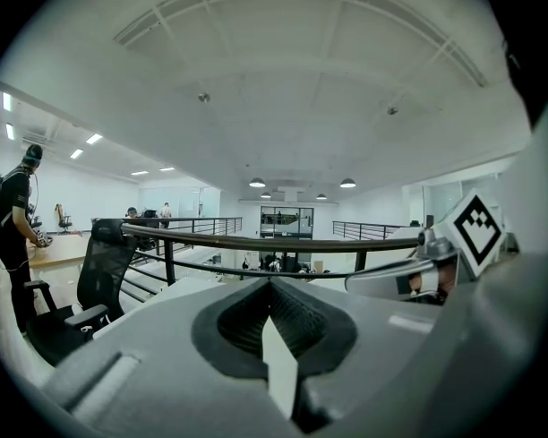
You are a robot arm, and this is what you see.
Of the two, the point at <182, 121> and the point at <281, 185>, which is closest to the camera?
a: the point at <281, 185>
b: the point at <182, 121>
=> b
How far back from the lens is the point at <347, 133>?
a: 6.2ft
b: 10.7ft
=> b
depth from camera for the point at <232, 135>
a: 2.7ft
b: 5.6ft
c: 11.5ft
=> c
